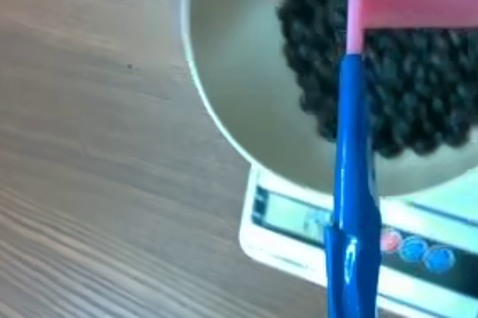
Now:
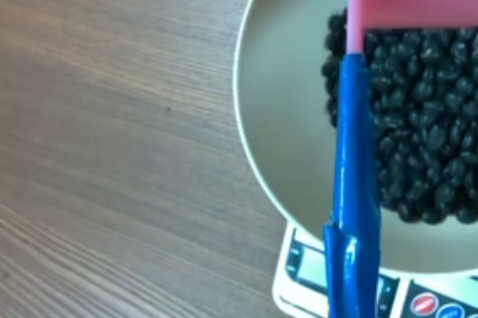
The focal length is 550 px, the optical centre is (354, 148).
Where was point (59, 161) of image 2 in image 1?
[21, 125]
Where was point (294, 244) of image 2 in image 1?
[259, 190]
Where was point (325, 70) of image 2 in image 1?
[280, 14]
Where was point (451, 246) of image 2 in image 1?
[407, 176]
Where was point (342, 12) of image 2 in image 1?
out of view
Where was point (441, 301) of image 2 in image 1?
[404, 237]
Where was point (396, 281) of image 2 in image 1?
hidden
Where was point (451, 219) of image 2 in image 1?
[408, 151]
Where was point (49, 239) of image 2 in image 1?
[16, 203]
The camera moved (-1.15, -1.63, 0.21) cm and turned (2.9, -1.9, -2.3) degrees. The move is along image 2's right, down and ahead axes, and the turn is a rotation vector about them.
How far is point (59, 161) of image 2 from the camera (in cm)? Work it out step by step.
Same point in image 1: (21, 125)
Lens distortion: small
Corrected for the turn = (21, 125) rotated by (-2.9, 1.9, 2.3) degrees = (46, 140)
Disparity in y = 140 - 161 = -21 px
Pixels from centre = 140 - 148 = -8 px
Depth = (focal length * move down - pixels from centre * move ahead) / disparity = (550 * (-1.63) - (-8) * 0.21) / (-21) = (-896.5 - (-1.68)) / (-21) = -894.82 / (-21) = 42.6 cm
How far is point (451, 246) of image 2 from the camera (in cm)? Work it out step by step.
Same point in image 1: (407, 176)
Lens distortion: small
Corrected for the turn = (407, 176) rotated by (-2.9, 1.9, 2.3) degrees = (424, 207)
Disparity in y = 207 - 246 = -39 px
Pixels from centre = 207 - 148 = 59 px
Depth = (focal length * move down - pixels from centre * move ahead) / disparity = (550 * (-1.63) - 59 * 0.21) / (-39) = (-896.5 - 12.39) / (-39) = -908.89 / (-39) = 23.3 cm
